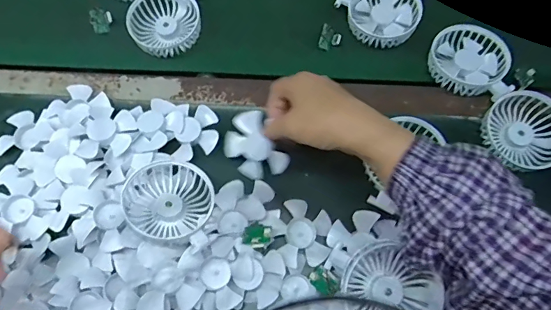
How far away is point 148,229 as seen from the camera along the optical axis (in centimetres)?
42.7

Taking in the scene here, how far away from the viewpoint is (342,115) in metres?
0.356

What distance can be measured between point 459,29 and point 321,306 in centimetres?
37.5

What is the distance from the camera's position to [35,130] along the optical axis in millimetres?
493

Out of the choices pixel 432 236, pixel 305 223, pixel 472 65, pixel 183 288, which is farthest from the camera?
pixel 472 65

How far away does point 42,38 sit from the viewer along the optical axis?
2.286ft

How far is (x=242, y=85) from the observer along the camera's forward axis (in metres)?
0.523

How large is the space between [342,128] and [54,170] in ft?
1.041

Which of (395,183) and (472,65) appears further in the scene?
(472,65)

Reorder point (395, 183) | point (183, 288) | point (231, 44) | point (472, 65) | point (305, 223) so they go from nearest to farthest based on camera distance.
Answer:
1. point (395, 183)
2. point (183, 288)
3. point (305, 223)
4. point (472, 65)
5. point (231, 44)

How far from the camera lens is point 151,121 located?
0.489 meters

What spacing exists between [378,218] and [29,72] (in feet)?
1.510

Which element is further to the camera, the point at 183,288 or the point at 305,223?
the point at 305,223

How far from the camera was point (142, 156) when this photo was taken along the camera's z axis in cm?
46.4

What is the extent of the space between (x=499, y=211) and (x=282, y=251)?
21.8cm

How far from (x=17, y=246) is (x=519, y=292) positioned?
1.509 ft

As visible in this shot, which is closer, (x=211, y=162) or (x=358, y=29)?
(x=211, y=162)

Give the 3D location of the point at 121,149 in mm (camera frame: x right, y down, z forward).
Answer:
(-171, -7, 468)

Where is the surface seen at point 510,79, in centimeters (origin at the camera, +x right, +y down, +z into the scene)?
(27.5, -8.9, 49.6)

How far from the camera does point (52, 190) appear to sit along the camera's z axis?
1.496 ft

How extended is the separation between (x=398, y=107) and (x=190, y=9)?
0.298 metres

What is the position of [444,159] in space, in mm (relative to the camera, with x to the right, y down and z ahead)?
(126, 3, 314)

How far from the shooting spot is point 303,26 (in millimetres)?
551
